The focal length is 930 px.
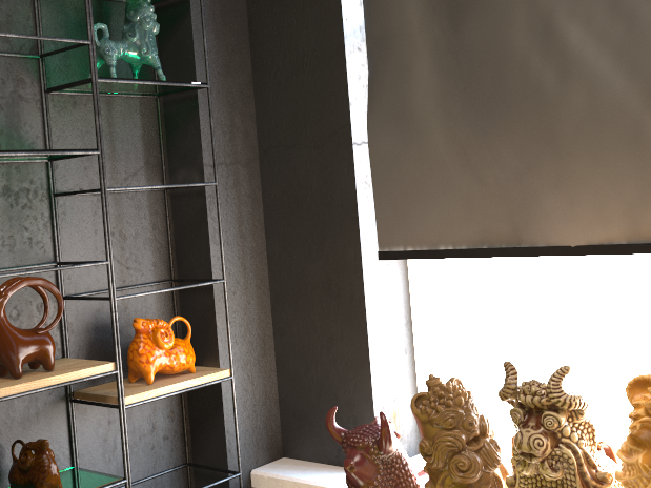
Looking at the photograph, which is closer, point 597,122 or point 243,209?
point 597,122

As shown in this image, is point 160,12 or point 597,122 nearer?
point 597,122

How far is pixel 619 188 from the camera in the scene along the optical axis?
8.74 feet

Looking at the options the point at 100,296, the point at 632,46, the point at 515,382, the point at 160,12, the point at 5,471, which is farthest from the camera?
the point at 160,12

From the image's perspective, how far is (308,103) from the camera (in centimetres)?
332

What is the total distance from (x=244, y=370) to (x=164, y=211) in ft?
2.12

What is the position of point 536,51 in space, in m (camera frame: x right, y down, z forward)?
(0.61, -0.56, 2.76)

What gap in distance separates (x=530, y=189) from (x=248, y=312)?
1.15 meters

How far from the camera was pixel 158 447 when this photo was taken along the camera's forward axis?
329 cm

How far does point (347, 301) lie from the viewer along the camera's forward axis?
10.8 feet

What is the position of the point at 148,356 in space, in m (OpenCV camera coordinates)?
(-0.58, 0.37, 3.02)

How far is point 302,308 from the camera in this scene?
11.2ft

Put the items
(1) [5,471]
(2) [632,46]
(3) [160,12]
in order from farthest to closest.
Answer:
(3) [160,12] > (1) [5,471] > (2) [632,46]

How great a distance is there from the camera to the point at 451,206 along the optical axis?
3.00 meters

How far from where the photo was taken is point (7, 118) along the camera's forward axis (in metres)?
2.84

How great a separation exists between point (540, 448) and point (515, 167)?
0.99 m

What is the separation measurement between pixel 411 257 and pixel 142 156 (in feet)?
3.32

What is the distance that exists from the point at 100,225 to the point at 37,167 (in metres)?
0.31

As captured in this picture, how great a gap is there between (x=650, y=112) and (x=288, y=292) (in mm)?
1439

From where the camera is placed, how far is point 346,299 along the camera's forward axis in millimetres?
3295

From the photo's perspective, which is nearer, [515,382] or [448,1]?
[515,382]

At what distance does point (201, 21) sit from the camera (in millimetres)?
3267

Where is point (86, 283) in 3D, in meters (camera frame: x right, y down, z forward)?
(-0.80, 0.13, 3.06)
